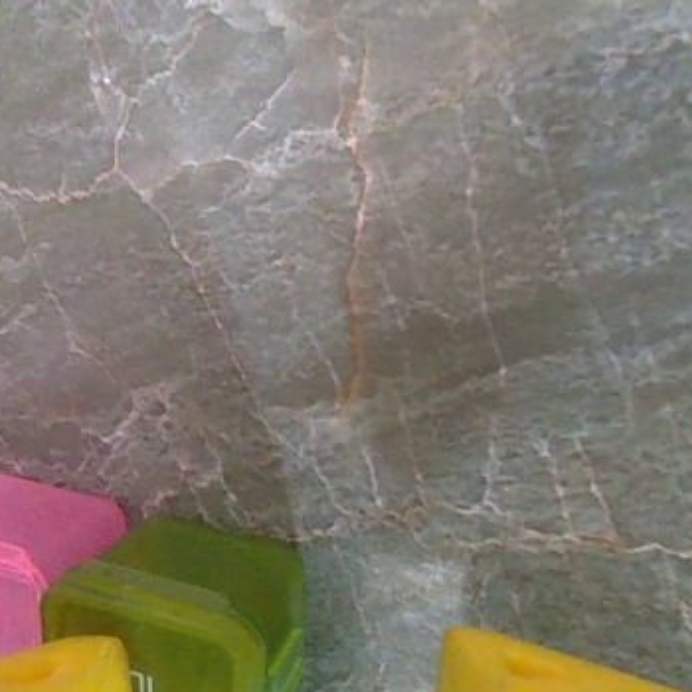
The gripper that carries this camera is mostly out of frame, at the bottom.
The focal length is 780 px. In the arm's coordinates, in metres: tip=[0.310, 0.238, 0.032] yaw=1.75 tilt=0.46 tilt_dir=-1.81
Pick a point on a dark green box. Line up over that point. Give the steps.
Dark green box: at (182, 667)
Going straight down, the gripper lands at: (281, 663)
Error right in the image ~ -0.009 m
Error up in the image ~ 0.003 m
Image right, in the arm's axes = (cos(yaw), sin(yaw)) = (cos(1.75), sin(1.75)) = (-0.178, 0.984)
Image up, in the arm's axes = (-sin(yaw), cos(yaw)) = (-0.984, -0.178)
Move = error right * image right + error up * image up = -0.009 * (-0.178, 0.984) + 0.003 * (-0.984, -0.178) = (-0.001, -0.009) m
Goal = tip + move = (0.310, 0.238) + (-0.001, -0.009) = (0.309, 0.229) m
Distance to move = sqrt((-0.001)**2 + (-0.009)**2) = 0.009 m
Already lined up (within 0.02 m)? 0.009 < 0.02, so yes
